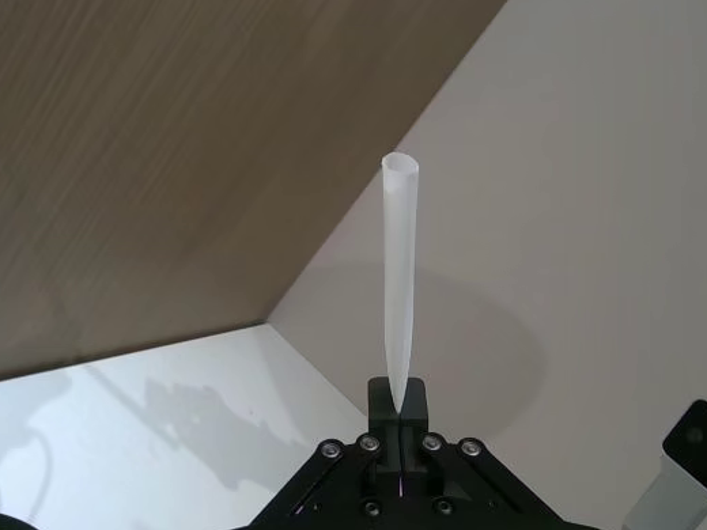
Operator: Which one is more in the foreground, the spot at pixel 685,137 or the spot at pixel 196,498?
Robot: spot at pixel 196,498
Operator: Where along the depth axis is the spot at pixel 433,273, counting from the camera? (Unit: millimetres)
Robot: 657
Operator: I'm trying to tell which is farther from the camera, the spot at pixel 109,177 or the spot at pixel 176,227.
Robot: spot at pixel 176,227
Operator: How far is the spot at pixel 203,190 from where the picture was taken? (Unit: millimetres)
Robot: 441
Operator: I'd like the distance from the camera to the spot at pixel 314,275. (Unit: millimetres)
Robot: 723
